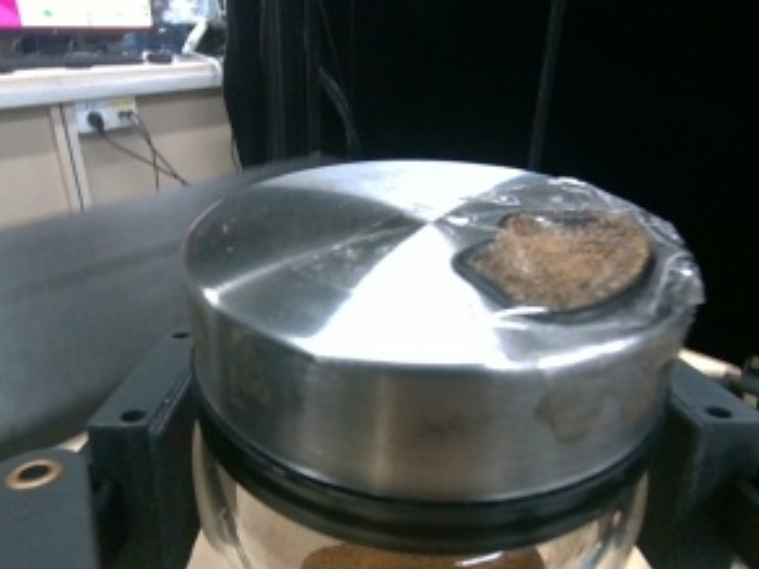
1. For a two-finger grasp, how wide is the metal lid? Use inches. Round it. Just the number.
2
